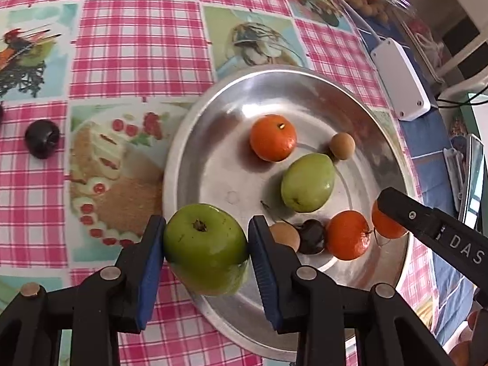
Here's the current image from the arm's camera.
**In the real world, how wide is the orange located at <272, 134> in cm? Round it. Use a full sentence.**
The width across the orange located at <272, 134> works out to 4 cm.

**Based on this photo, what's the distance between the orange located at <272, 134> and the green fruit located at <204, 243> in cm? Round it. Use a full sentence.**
Measured in 3D, the distance from the orange located at <272, 134> to the green fruit located at <204, 243> is 11 cm.

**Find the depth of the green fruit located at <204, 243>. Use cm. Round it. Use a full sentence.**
By my estimate, the green fruit located at <204, 243> is 10 cm from the camera.

